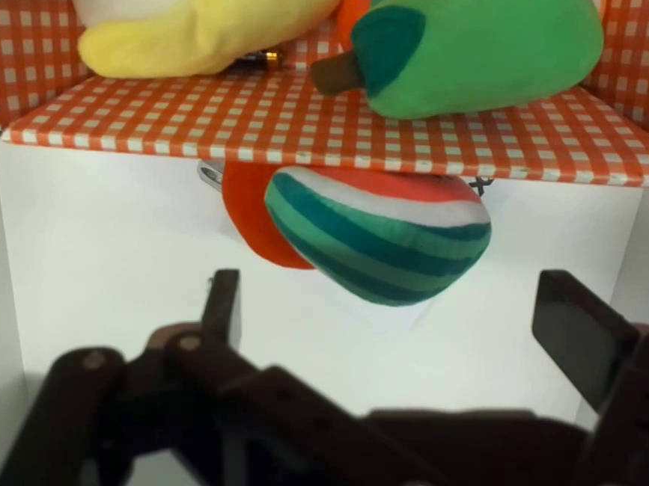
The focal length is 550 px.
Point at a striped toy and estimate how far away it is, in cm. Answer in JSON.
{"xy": [388, 229], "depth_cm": 18.5}
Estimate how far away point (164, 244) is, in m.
0.341
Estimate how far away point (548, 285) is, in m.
0.150
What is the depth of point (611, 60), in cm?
22.6
